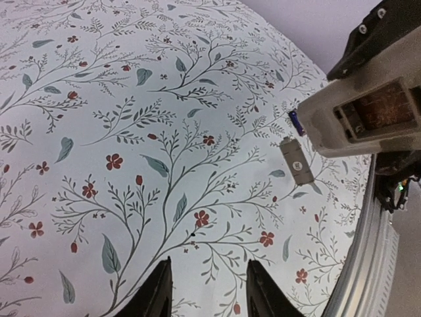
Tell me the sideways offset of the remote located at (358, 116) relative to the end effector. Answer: right: 8.3 cm
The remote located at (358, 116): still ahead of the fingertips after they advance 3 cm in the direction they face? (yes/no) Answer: yes
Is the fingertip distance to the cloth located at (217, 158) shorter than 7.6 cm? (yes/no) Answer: no
